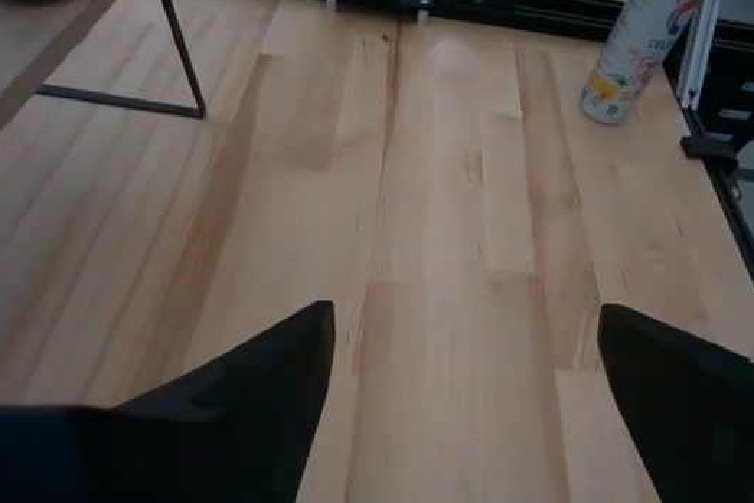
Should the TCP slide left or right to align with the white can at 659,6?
right
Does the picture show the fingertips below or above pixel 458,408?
above
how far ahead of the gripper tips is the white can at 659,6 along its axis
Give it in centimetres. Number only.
34.4
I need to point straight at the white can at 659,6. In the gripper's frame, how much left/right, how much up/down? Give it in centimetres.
right: 17.8, then up: 11.5
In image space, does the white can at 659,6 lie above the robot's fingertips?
yes
